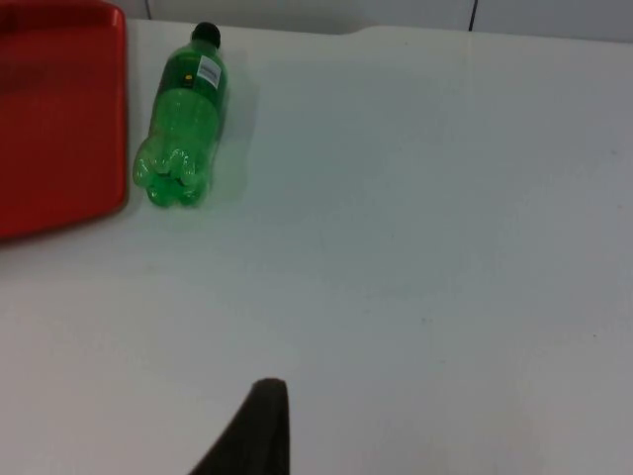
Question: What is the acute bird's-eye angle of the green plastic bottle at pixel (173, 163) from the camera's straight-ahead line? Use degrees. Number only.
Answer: 5

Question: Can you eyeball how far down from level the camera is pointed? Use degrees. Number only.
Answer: 49

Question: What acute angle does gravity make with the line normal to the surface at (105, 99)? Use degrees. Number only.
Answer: 0

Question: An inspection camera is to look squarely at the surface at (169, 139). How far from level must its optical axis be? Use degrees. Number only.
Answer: 87

